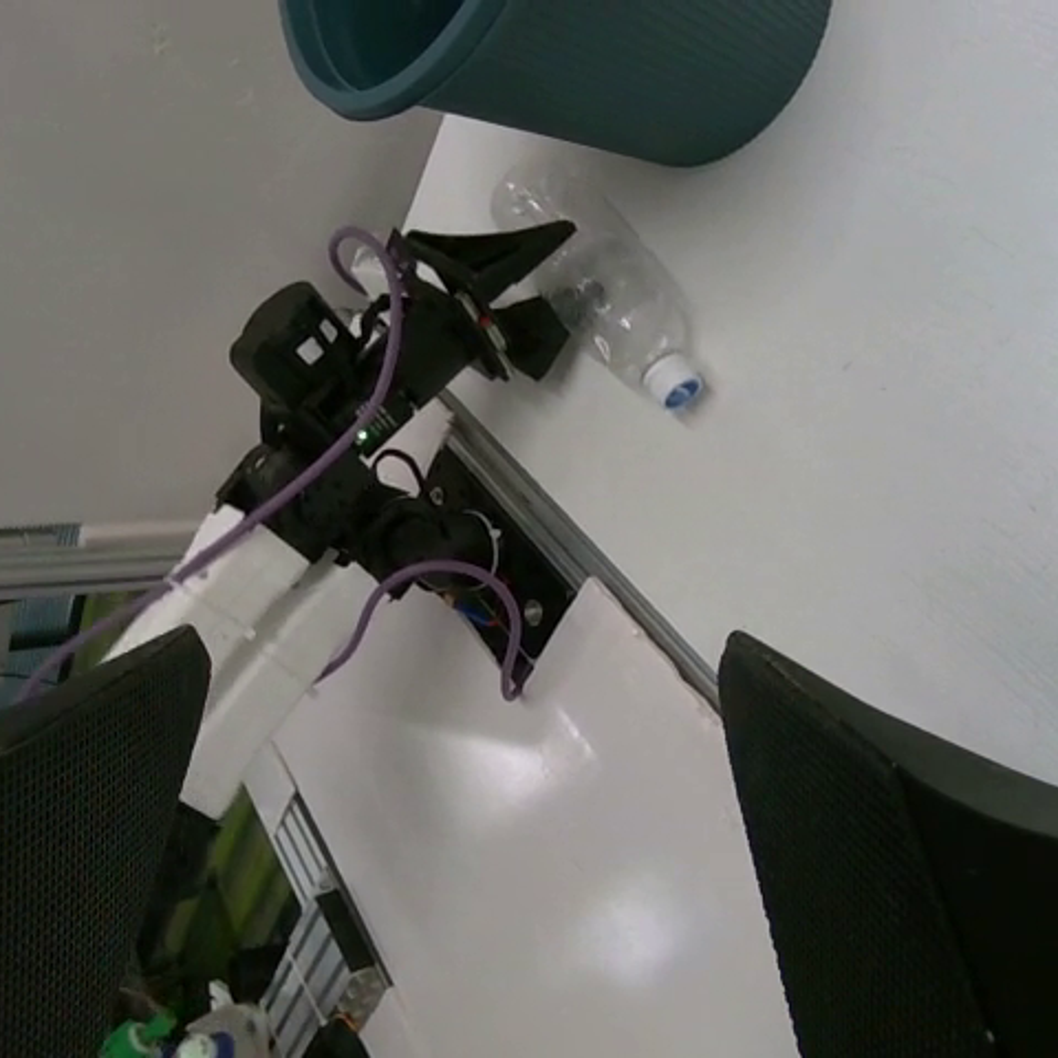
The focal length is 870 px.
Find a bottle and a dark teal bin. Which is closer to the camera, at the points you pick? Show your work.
Bottle: at (609, 287), depth ≈ 60.9 cm
Dark teal bin: at (671, 82), depth ≈ 44.0 cm
Comparison: 44.0 < 60.9
Answer: dark teal bin
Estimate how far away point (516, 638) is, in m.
0.682
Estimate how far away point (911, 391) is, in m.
0.463
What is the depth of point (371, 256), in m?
0.644
